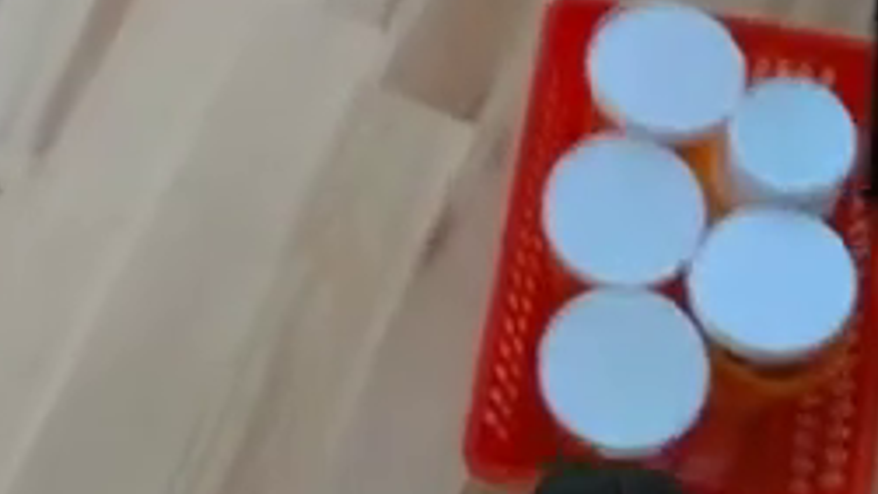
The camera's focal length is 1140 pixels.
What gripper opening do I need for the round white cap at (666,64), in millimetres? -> Somewhere near 45 millimetres.
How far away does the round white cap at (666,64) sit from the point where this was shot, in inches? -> It's 13.0 inches away.
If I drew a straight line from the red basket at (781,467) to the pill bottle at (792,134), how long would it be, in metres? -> The distance is about 0.094 metres.
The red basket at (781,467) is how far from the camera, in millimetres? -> Estimated at 318 millimetres.
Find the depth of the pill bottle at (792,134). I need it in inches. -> Roughly 12.6 inches from the viewpoint.
